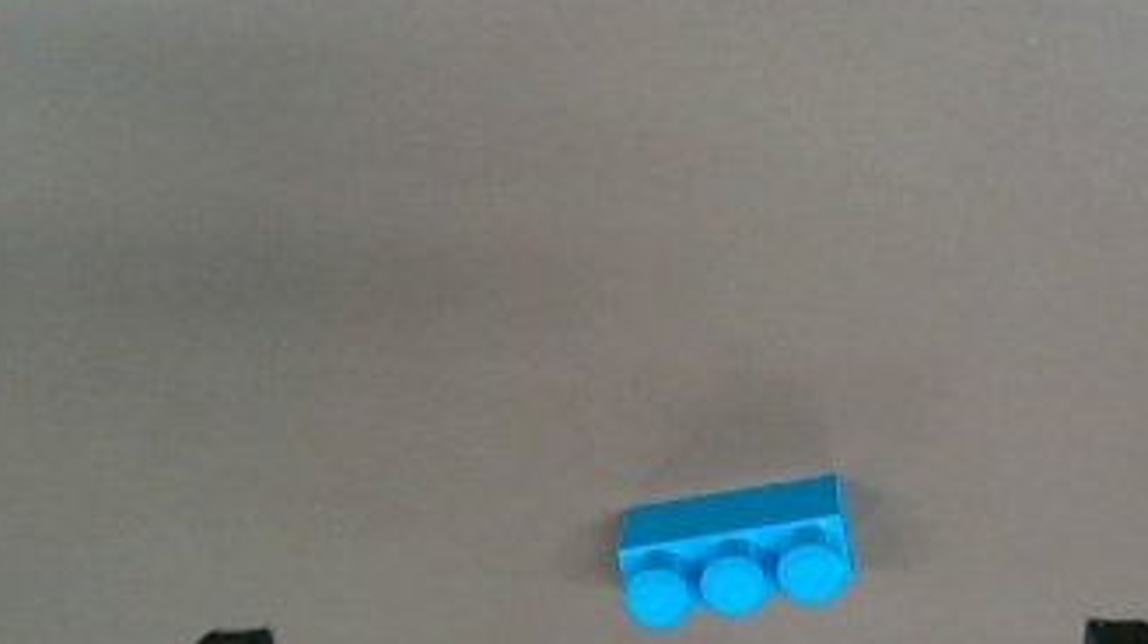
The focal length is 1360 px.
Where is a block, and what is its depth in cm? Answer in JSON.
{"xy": [729, 551], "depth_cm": 55.6}
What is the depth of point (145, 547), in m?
0.60
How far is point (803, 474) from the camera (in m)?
0.59
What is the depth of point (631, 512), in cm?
59.2
